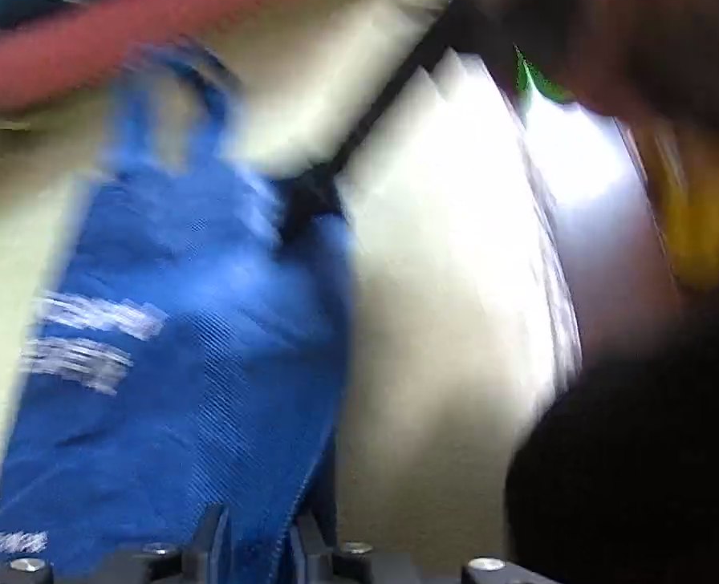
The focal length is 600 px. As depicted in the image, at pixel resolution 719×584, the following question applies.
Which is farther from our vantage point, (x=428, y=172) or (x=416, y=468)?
(x=428, y=172)

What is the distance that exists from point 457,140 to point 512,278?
4.14 inches

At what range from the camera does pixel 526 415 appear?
0.773 feet

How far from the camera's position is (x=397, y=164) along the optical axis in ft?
1.091

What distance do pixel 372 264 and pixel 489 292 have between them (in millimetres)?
56

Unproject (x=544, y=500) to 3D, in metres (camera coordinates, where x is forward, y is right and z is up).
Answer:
(0.202, 0.069, -0.072)

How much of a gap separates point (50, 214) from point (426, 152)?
360mm

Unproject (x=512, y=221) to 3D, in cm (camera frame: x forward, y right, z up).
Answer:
(31.3, 8.2, 3.9)

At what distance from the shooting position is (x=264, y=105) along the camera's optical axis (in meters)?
0.425

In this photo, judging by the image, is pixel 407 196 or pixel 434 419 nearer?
pixel 434 419

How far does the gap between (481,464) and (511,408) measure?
0.030m

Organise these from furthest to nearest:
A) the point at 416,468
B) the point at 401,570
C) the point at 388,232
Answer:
the point at 388,232, the point at 416,468, the point at 401,570

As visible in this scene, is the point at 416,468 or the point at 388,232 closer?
the point at 416,468

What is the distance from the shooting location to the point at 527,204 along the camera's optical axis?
334 millimetres

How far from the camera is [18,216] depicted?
1.757 ft

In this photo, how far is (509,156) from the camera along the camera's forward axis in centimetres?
35.3

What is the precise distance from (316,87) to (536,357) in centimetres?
25.6

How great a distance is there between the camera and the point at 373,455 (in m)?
0.218

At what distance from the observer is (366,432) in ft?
0.736

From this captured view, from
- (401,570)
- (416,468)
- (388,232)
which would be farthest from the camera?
(388,232)

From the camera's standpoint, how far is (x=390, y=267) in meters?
0.281

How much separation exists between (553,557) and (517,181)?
21.8cm

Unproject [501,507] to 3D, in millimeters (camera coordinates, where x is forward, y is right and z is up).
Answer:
(208, 55, -77)
